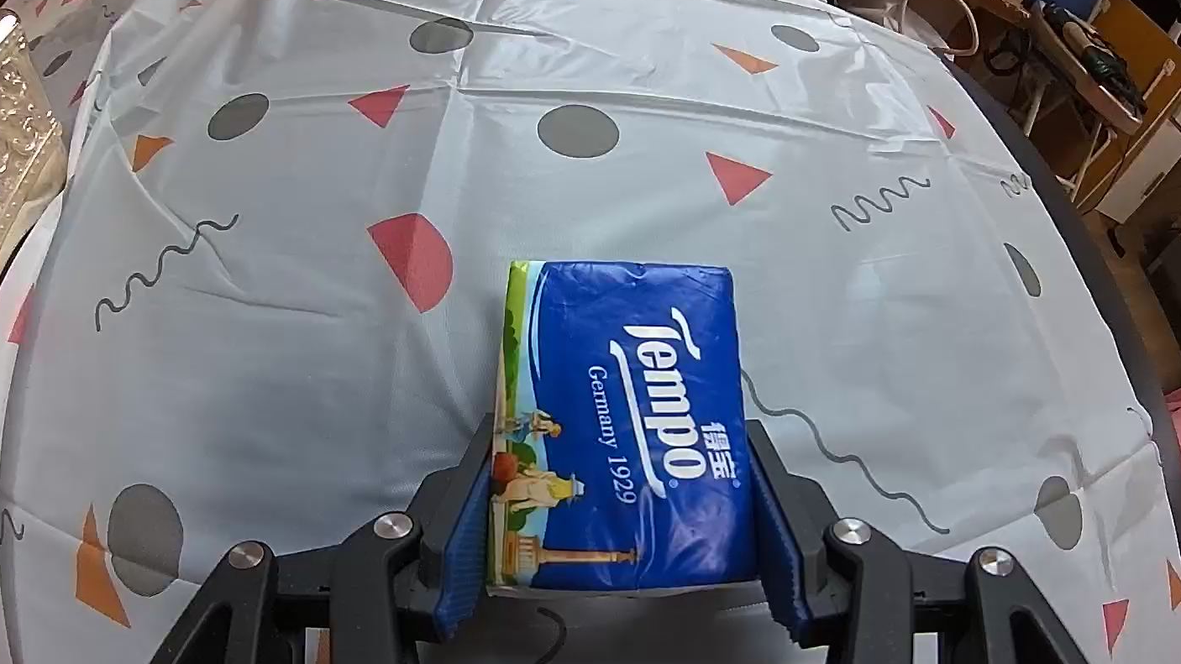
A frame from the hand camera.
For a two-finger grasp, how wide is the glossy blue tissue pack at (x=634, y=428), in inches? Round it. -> The glossy blue tissue pack at (x=634, y=428): about 2 in.
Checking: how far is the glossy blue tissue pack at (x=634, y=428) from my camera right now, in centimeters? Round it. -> Approximately 10 cm.
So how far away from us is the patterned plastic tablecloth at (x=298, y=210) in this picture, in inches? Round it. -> That's 6 in.
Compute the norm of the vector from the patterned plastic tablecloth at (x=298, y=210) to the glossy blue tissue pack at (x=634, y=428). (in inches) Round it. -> ~5 in
